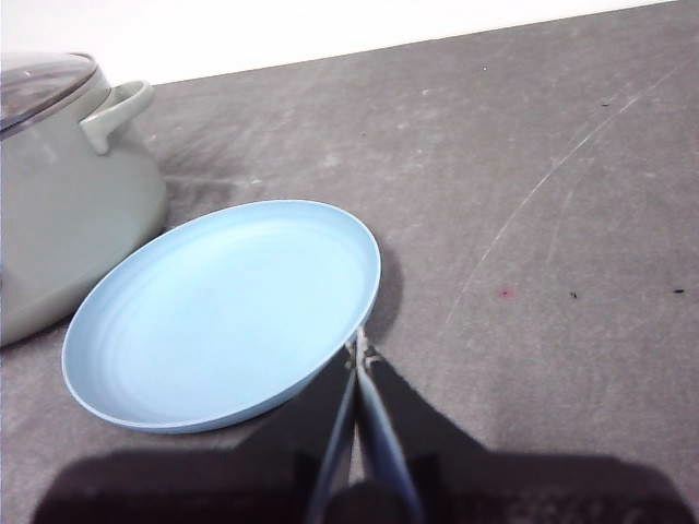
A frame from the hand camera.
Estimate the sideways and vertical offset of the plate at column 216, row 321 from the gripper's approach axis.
It's 9.0 centimetres left and 7.8 centimetres down.
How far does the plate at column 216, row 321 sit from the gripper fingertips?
That's about 20.3 centimetres.
